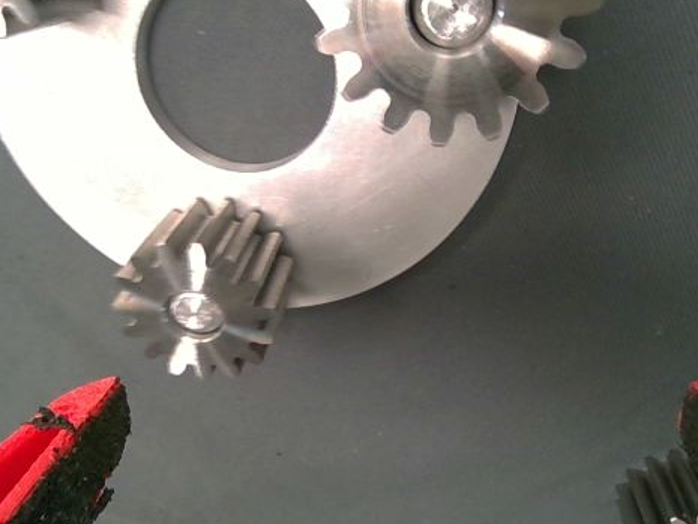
point (152, 296) distance to camera: 14.5 cm
point (278, 179) depth estimate: 15.4 cm
d(point (278, 179), point (671, 475)): 17.1 cm
lens-to-point (587, 207) distance: 15.5 cm
